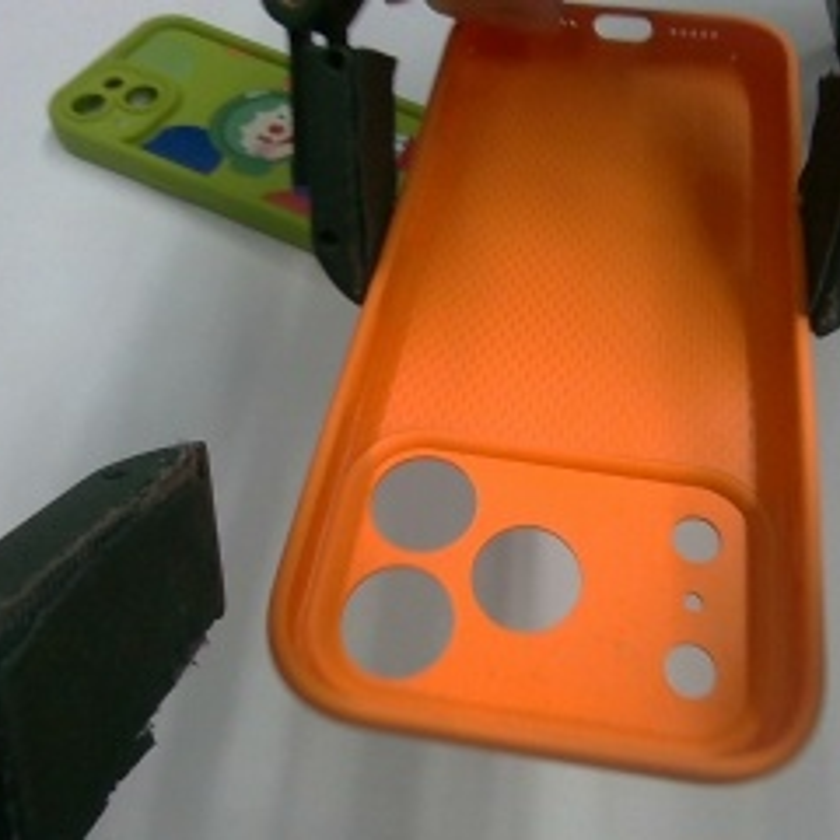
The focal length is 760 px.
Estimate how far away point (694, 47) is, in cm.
16.6
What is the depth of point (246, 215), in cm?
26.4
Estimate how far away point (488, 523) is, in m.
0.120
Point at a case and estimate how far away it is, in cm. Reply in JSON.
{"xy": [568, 435], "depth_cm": 12.9}
